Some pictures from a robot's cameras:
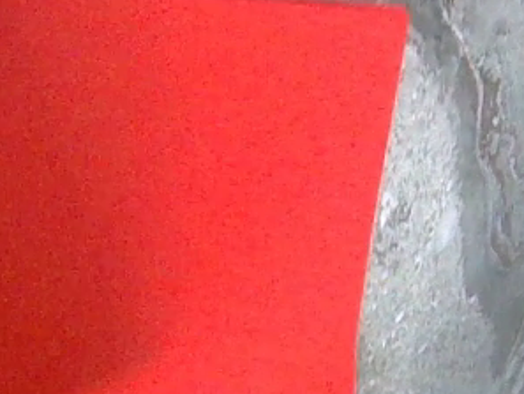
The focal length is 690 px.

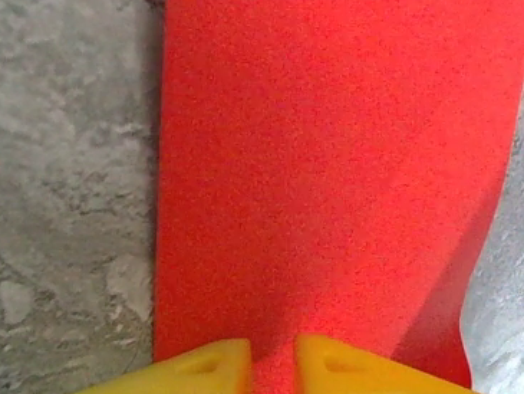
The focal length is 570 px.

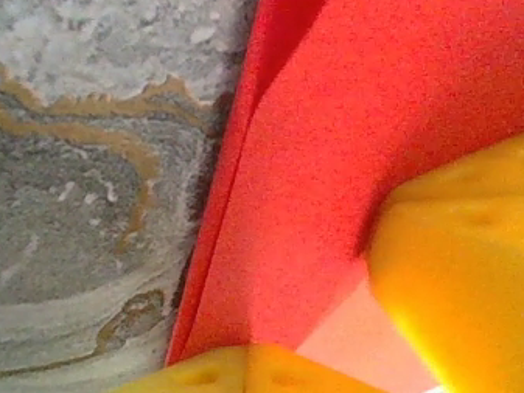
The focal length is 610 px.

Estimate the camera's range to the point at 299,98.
76 millimetres
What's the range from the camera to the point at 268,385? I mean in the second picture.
102 millimetres
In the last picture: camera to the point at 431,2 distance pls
82 millimetres
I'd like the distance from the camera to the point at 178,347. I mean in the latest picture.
84 millimetres
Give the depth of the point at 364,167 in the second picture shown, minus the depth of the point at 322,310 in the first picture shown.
-32 millimetres
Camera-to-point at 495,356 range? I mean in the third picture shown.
83 millimetres
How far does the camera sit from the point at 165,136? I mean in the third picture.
68 millimetres
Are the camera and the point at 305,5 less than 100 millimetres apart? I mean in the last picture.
yes
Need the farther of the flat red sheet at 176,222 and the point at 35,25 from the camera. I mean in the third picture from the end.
the flat red sheet at 176,222
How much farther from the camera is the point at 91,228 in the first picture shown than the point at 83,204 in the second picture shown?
26 millimetres
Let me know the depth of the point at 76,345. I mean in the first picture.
92 millimetres
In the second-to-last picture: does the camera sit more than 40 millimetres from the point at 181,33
yes
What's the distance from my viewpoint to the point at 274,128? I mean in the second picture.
78 millimetres
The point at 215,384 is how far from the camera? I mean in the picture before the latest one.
74 millimetres
